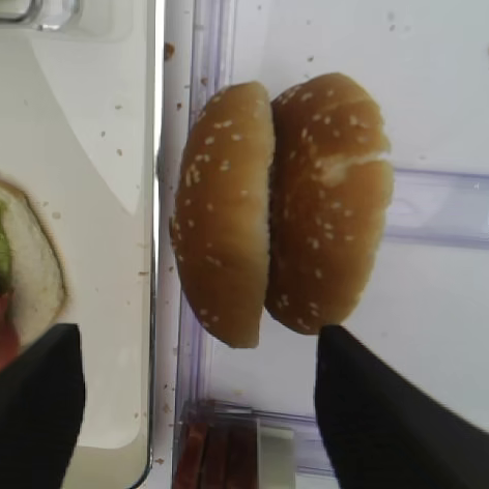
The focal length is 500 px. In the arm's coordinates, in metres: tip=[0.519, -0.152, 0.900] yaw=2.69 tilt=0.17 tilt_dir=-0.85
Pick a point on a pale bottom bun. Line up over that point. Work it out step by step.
Pale bottom bun: pixel (37, 284)
Going straight down, the gripper lands at: (217, 298)
Gap right in the image ≈ -0.094 m
Gap up in the image ≈ -0.036 m (measured in the arm's xy plane; from this camera angle, the point appears above the landing spot)
Image right, in the arm's axes = (cos(yaw), sin(yaw)) = (cos(2.69), sin(2.69)) = (-0.900, 0.436)
Image up, in the arm's axes = (-sin(yaw), cos(yaw)) = (-0.436, -0.900)
Move = gap right × image right + gap up × image up = -0.094 × (-0.900, 0.436) + (-0.036) × (-0.436, -0.900) = (0.100, -0.009) m
Target = tip + move = (0.519, -0.152) + (0.100, -0.009) = (0.619, -0.161) m
Length of the move = √(0.100² + (-0.009)²) = 0.100 m
Lined up already (within 0.02 m)? 0.100 ≥ 0.02, so no
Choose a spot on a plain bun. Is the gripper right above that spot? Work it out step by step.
Plain bun: pixel (220, 229)
Going straight down, the gripper lands at: (217, 298)
Gap right in the image ≈ 0.000 m
Gap up in the image ≈ 0.022 m
Image right, in the arm's axes = (cos(yaw), sin(yaw)) = (cos(2.69), sin(2.69)) = (-0.900, 0.436)
Image up, in the arm's axes = (-sin(yaw), cos(yaw)) = (-0.436, -0.900)
Move = gap right × image right + gap up × image up = 0.000 × (-0.900, 0.436) + 0.022 × (-0.436, -0.900) = (-0.010, -0.020) m
Target = tip + move = (0.519, -0.152) + (-0.010, -0.020) = (0.509, -0.172) m
Length of the move = √((-0.010)² + (-0.020)²) = 0.022 m
Lined up (within 0.02 m)? 0.022 ≥ 0.02, so no
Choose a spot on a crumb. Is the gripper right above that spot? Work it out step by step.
Crumb: pixel (169, 49)
Going straight down, the gripper lands at: (217, 298)
Gap right in the image ≈ -0.033 m
Gap up in the image ≈ 0.073 m
Image right, in the arm's axes = (cos(yaw), sin(yaw)) = (cos(2.69), sin(2.69)) = (-0.900, 0.436)
Image up, in the arm's axes = (-sin(yaw), cos(yaw)) = (-0.436, -0.900)
Move = gap right × image right + gap up × image up = -0.033 × (-0.900, 0.436) + 0.073 × (-0.436, -0.900) = (-0.002, -0.080) m
Target = tip + move = (0.519, -0.152) + (-0.002, -0.080) = (0.517, -0.232) m
Length of the move = √((-0.002)² + (-0.080)²) = 0.080 m
Lined up (within 0.02 m)? 0.080 ≥ 0.02, so no
